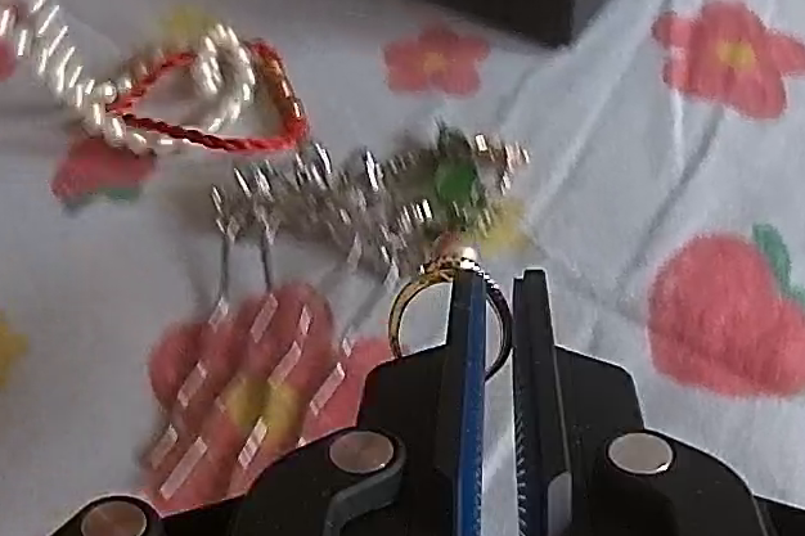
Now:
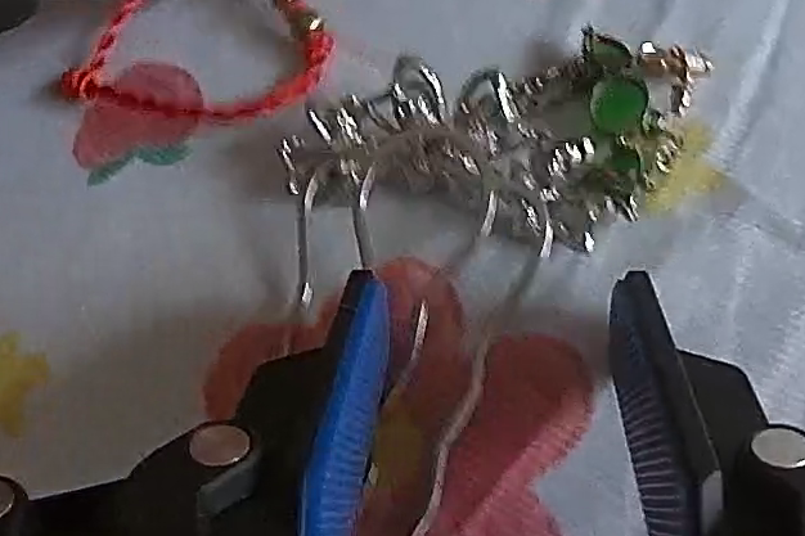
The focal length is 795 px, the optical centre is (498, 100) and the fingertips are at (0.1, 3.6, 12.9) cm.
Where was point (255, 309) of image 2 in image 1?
[188, 311]
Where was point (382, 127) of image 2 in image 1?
[286, 187]
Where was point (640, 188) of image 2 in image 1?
[465, 242]
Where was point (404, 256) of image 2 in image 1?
[296, 279]
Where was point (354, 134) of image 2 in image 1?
[266, 190]
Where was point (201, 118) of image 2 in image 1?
[153, 171]
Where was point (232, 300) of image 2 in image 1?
[171, 304]
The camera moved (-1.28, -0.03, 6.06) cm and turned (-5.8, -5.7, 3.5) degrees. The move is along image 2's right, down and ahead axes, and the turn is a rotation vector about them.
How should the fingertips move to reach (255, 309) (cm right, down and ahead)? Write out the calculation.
In image 1: (188, 311)
Lens distortion: too large to triangulate
Depth by eye ≈ 14.0 cm
Right of the camera ≈ -4.5 cm
Down from the camera ≈ 3.9 cm
From the fingertips = (right, down, depth) − fingertips = (-4.5, 3.9, 14.0) − (0.1, 3.6, 12.9) = (-4.6, 0.3, 1.1) cm
If I closed now, would that point be between the fingertips? maybe
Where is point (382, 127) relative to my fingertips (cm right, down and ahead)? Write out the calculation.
In image 1: (286, 187)
Lens distortion: too large to triangulate
Depth by eye ≈ 15.4 cm
Right of the camera = (x − centre x) × depth / focal length = (382 − 498) × 15.4 / 795 = -2.2 cm
Down from the camera = (y − centre y) × depth / focal length = (127 − 100) × 15.4 / 795 = 0.5 cm
From the fingertips = (right, down, depth) − fingertips = (-2.2, 0.5, 15.4) − (0.1, 3.6, 12.9) = (-2.3, -3.1, 2.5) cm
If I closed now, would that point be between the fingertips? no
